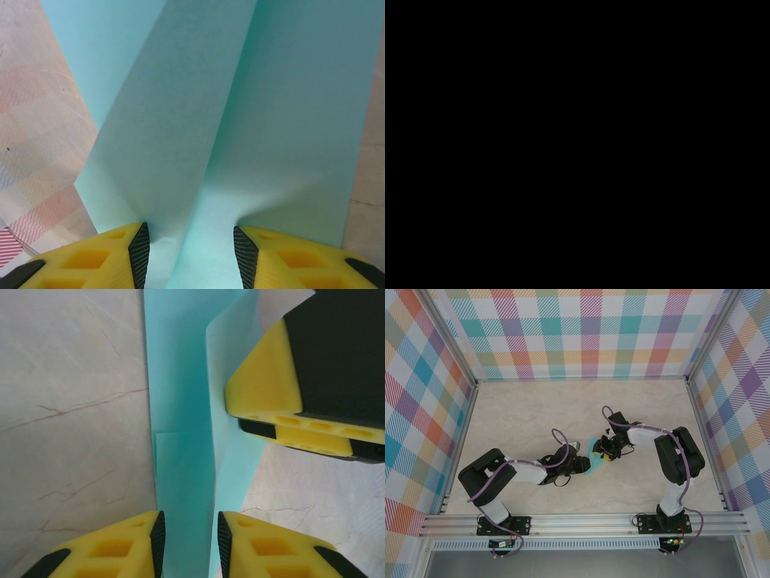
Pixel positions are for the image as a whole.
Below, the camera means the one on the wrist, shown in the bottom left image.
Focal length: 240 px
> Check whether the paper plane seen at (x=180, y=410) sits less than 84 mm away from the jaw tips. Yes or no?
Yes
